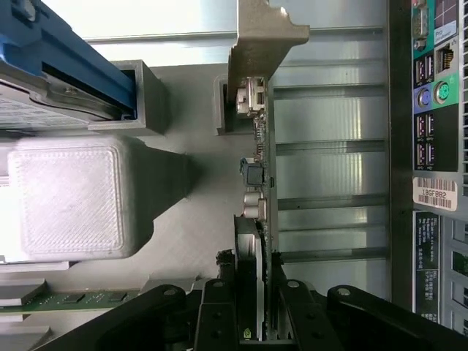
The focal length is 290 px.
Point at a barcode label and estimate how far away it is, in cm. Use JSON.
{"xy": [434, 193], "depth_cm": 17.2}
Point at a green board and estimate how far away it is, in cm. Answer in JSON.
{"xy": [47, 301], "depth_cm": 19.1}
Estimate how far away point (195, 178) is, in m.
0.203
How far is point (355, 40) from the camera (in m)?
0.199
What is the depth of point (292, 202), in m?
0.209
